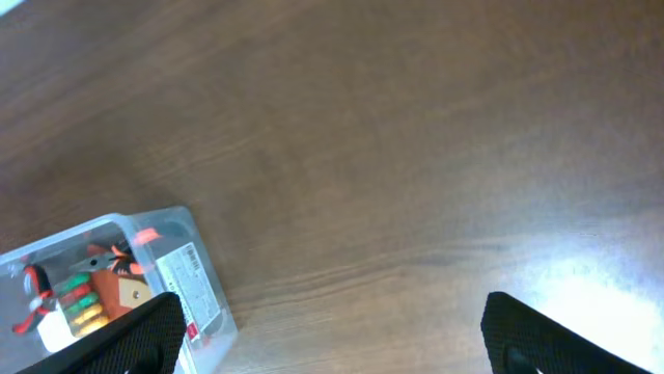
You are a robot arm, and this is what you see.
**Tool tip moves 9.1 cm along its heading. Still short of the container located at (160, 235) afterwards?**
Yes

**Is the container located at (160, 235) further left than the gripper is?**
Yes

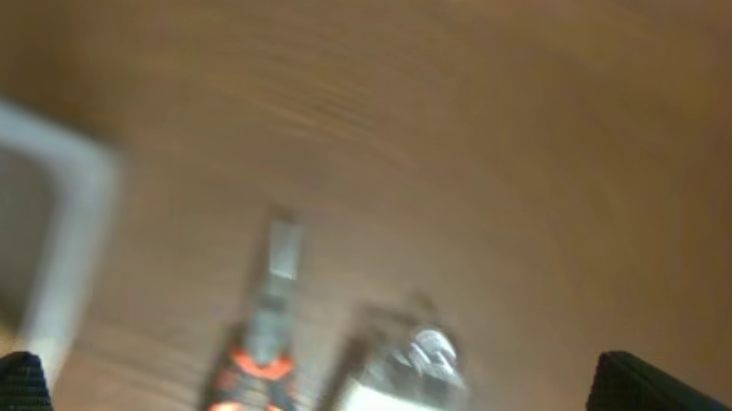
**Tool tip moves 30 cm along its heading. Still short of the red-black pliers located at (259, 364) afterwards?**
No

**Is the red-black pliers located at (259, 364) further left than the gripper is?**
Yes

